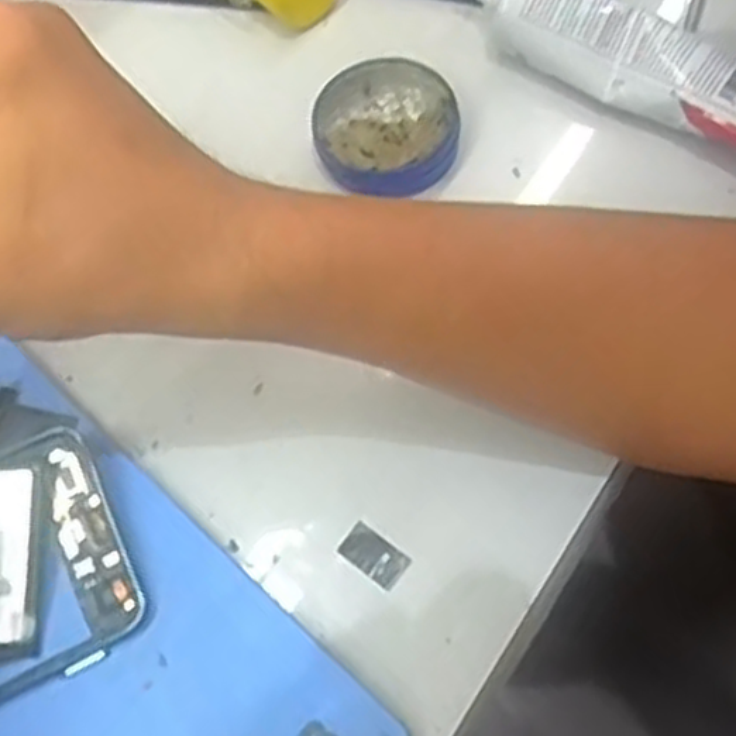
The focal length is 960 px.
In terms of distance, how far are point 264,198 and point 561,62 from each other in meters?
0.199

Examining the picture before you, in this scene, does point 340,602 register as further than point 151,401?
No

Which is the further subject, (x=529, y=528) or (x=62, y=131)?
(x=529, y=528)

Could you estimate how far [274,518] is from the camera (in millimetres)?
368

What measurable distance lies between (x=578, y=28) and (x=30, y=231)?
26.0cm

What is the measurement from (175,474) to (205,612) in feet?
0.178

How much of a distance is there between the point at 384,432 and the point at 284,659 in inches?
3.36

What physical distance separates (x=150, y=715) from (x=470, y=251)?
18.3 centimetres

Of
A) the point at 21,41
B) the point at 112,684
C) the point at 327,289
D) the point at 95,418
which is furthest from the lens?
the point at 95,418

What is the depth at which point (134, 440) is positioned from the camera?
385 millimetres

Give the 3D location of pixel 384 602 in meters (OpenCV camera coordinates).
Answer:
(0.007, 0.081, 0.351)

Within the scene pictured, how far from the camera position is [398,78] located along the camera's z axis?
1.430ft

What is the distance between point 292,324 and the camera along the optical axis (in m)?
0.280

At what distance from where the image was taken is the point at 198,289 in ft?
0.875

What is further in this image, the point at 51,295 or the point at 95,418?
the point at 95,418

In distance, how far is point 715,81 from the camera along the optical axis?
38.7 centimetres

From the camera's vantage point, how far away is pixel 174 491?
0.375m

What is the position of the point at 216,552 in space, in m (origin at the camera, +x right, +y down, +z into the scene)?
(-0.052, 0.064, 0.359)

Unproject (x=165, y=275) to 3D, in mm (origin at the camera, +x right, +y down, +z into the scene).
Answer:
(-53, -25, 263)

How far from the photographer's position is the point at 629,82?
15.80 inches

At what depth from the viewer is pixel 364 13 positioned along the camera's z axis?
0.462m

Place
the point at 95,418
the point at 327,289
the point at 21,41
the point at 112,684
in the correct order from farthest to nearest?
1. the point at 95,418
2. the point at 112,684
3. the point at 327,289
4. the point at 21,41

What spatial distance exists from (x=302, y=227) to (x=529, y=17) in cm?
20.1
